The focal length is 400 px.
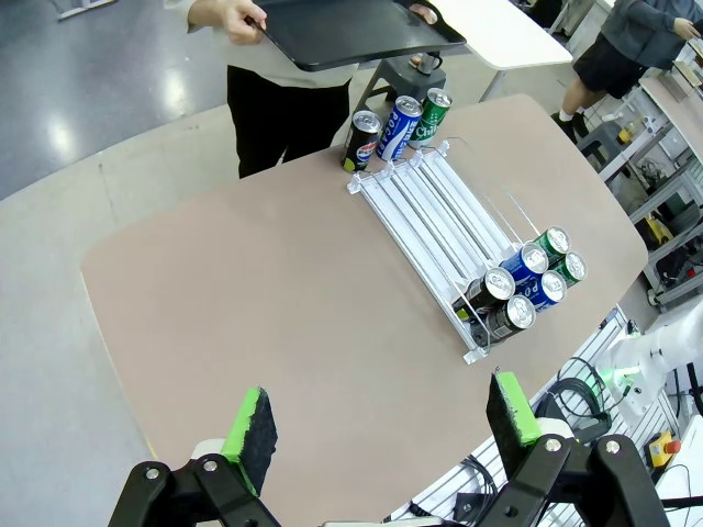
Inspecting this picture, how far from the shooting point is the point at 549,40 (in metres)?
1.28

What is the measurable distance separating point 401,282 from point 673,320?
213.1 centimetres

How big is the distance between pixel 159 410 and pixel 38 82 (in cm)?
240.3

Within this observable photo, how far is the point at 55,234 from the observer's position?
1.39m

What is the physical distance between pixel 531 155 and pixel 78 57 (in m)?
2.56

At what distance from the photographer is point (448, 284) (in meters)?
0.67

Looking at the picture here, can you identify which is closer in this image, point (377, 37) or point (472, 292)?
point (472, 292)

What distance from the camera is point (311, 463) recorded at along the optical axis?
514mm

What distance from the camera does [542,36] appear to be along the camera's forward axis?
4.171ft

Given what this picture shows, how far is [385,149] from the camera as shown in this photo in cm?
73.4

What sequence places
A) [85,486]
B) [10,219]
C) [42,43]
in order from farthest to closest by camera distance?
[42,43] → [10,219] → [85,486]

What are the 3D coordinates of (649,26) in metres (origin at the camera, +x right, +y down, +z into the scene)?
(1.519, -1.223, 1.318)

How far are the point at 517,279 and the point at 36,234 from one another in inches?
72.08

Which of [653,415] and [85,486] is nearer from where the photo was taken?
[653,415]

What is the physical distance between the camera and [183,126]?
5.780 ft

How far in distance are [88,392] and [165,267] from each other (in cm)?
102.8

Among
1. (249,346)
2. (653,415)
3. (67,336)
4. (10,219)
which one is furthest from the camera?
(10,219)

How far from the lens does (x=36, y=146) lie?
152.8 centimetres

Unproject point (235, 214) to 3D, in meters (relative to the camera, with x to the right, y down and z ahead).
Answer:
(-0.190, -0.088, 0.639)

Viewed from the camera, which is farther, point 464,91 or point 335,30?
point 464,91

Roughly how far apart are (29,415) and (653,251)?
3330 millimetres

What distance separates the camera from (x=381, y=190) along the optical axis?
2.357 ft

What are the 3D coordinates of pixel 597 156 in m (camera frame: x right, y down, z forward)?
(1.720, -0.777, 2.332)
